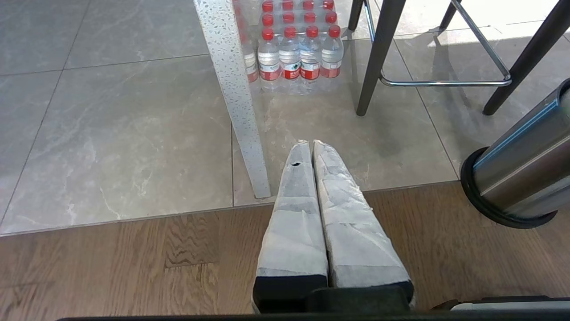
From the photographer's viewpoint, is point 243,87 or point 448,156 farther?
point 448,156

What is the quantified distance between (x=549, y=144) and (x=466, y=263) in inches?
12.14

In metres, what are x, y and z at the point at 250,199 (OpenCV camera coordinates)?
(-0.091, 0.088, 0.764)

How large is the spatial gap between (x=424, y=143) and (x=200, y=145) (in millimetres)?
652

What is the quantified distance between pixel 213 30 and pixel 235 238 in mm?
505

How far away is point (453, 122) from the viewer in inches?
34.41

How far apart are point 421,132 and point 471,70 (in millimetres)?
346

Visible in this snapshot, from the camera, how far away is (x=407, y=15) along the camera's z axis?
3.774 feet

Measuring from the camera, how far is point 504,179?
64.2 centimetres

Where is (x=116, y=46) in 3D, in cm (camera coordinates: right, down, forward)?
(-64.1, -45.1, 109.9)

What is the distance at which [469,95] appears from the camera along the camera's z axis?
92.8 cm

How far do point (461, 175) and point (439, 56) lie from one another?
0.489 meters

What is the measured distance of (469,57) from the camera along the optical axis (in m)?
1.017

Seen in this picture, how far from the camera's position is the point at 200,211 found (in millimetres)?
751

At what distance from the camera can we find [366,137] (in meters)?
0.856

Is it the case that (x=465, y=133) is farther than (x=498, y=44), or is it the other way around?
(x=498, y=44)

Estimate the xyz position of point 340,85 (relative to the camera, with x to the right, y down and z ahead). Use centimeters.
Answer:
(18.4, -26.3, 96.2)

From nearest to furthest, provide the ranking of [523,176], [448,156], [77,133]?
[523,176], [448,156], [77,133]

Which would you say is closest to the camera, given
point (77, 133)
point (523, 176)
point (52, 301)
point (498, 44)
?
point (523, 176)

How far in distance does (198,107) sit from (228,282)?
54.7 centimetres

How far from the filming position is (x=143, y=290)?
2.169ft

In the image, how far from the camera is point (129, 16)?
1.195 metres

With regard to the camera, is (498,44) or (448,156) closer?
(448,156)
